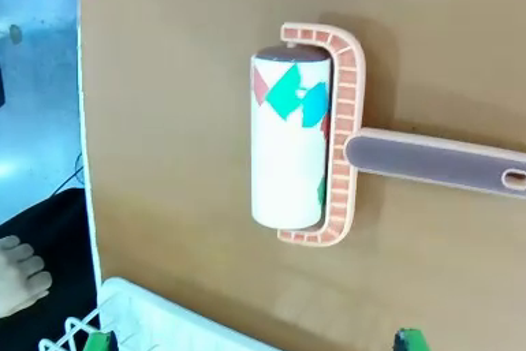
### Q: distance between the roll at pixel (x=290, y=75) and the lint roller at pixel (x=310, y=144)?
0.042m

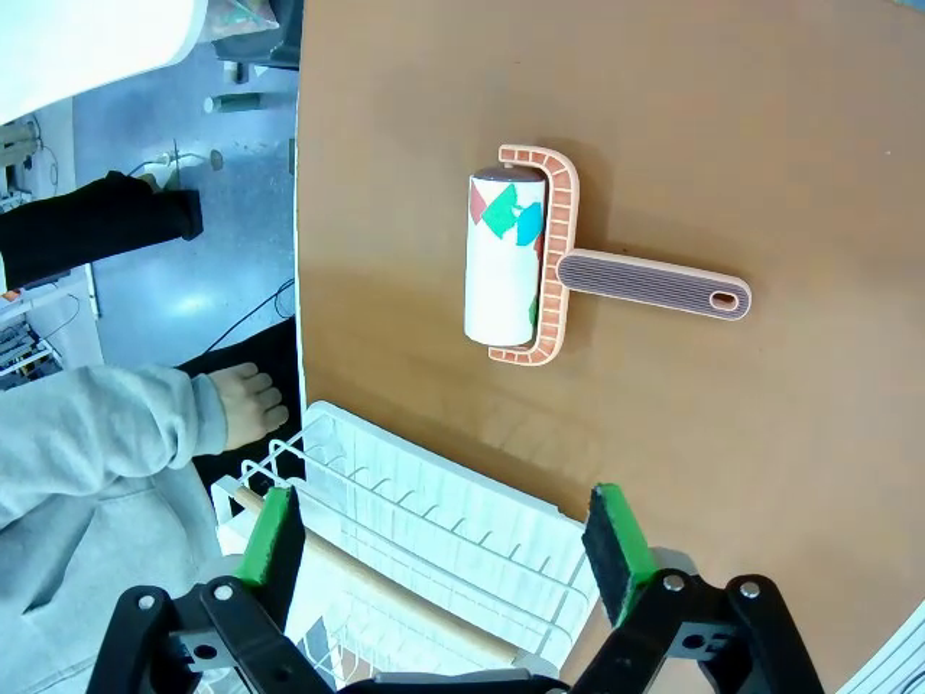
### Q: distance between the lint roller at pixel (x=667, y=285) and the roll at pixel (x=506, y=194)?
0.105m

